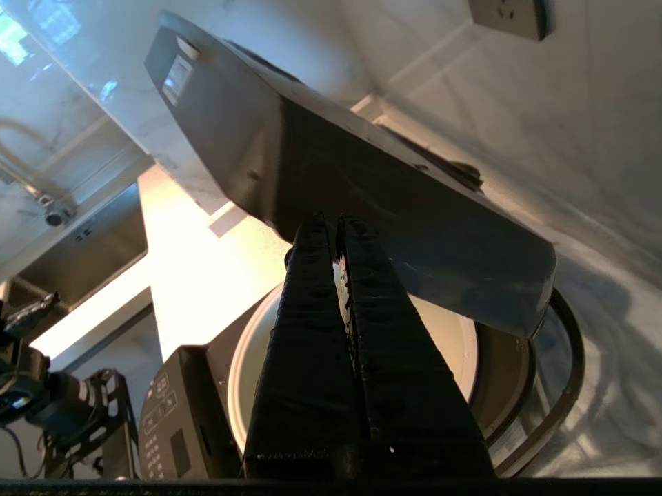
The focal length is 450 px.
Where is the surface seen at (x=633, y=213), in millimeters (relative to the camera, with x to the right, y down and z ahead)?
(282, -33, 430)

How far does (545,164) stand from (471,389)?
30.3 centimetres

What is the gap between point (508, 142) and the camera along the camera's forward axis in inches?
21.95

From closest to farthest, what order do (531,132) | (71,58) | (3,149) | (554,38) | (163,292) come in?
1. (554,38)
2. (531,132)
3. (71,58)
4. (163,292)
5. (3,149)

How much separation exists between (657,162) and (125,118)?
0.716 metres

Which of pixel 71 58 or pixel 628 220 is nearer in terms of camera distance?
pixel 628 220

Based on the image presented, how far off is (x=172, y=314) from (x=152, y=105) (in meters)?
0.374

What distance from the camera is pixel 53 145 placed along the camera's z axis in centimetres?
115.8

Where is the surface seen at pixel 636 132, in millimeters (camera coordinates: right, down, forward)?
(243, -92, 367)

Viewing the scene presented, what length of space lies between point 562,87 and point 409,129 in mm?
398

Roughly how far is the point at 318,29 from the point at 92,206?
884 mm

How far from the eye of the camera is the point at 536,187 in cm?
56.3

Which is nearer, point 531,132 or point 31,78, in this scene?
point 531,132

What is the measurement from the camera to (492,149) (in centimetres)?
60.5

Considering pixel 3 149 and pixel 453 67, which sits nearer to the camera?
pixel 453 67

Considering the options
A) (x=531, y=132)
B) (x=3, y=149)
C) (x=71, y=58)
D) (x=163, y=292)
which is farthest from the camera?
(x=3, y=149)

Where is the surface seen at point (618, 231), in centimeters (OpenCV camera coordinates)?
(29.0, -1.7, 46.5)

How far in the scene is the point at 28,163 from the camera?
3.798 feet

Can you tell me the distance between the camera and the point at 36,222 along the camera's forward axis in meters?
1.243

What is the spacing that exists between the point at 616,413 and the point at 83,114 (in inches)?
50.59

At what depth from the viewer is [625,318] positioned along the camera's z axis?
0.436 metres

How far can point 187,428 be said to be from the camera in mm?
405

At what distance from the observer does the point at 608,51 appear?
0.342 metres
